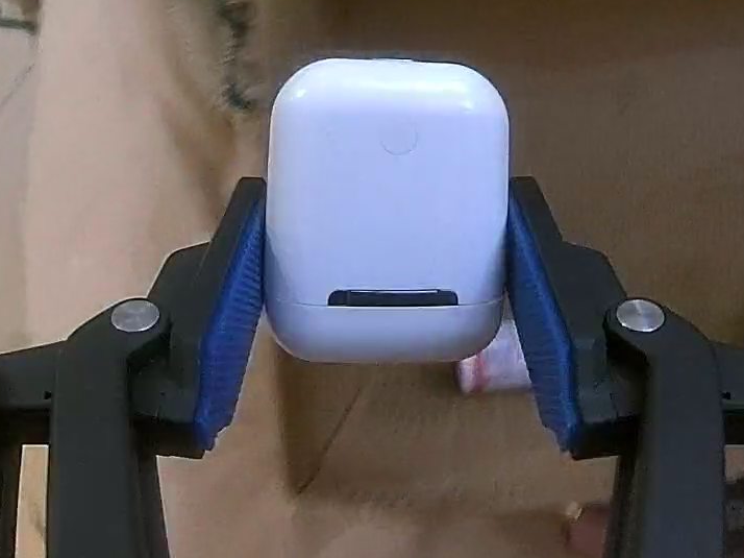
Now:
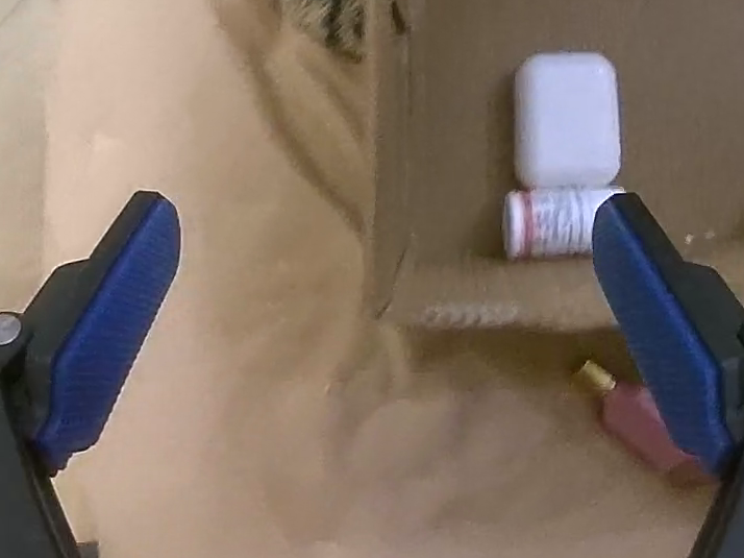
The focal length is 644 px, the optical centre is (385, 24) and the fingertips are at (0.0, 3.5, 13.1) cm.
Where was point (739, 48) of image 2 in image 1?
[721, 149]
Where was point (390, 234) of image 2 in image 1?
[315, 401]
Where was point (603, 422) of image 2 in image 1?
[569, 543]
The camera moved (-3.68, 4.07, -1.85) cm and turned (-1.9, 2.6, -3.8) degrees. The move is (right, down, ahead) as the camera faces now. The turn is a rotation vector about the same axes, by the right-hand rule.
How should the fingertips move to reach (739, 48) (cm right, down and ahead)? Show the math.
Same point in image 1: (721, 149)
Lens distortion: too large to triangulate
Estimated depth: about 26.4 cm
Right of the camera: about 16.2 cm
Down from the camera: about 1.1 cm
Offset = (right, down, depth) - fingertips = (16.2, 1.1, 26.4) - (0.0, 3.5, 13.1) = (16.2, -2.4, 13.3) cm
Between the fingers? no
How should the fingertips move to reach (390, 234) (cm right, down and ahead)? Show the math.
Same point in image 1: (315, 401)
Lens distortion: too large to triangulate
Estimated depth: about 19.3 cm
Right of the camera: about 0.1 cm
Down from the camera: about 6.5 cm
Offset = (right, down, depth) - fingertips = (0.1, 6.5, 19.3) - (0.0, 3.5, 13.1) = (0.1, 3.0, 6.2) cm
Between the fingers? no
